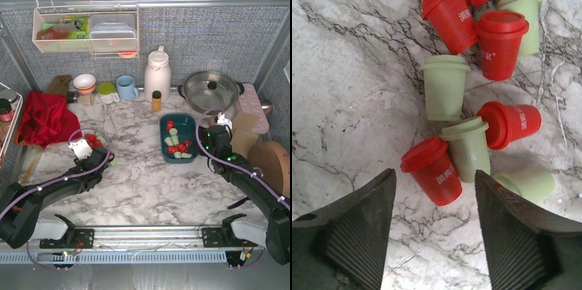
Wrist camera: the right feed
Is the red capsule seen at (432, 171) or is the spot at (492, 218) the farther one from the camera?
Answer:
red capsule seen at (432, 171)
So how far away from us is the spot at (398, 94) in this picture (inches)? Digits only.
Answer:
7.2
what is distance between the spot at (568, 227) and the red capsule seen at (432, 171)
In inches, please. Digits only.
Answer:
3.9
Would you say the spot at (439, 49) lies more than 16in from where the camera is? Reply YES or NO.
Answer:
NO
What's the z-distance of the spot at (521, 271) from the camera (inches)? Digits only.
Answer:
2.6
How far is the spot at (568, 227) from me, looking through this camera (inches)? Digits only.
Answer:
2.5
How far does the camera sit from the spot at (480, 245) (inches)? Digits only.
Answer:
7.5
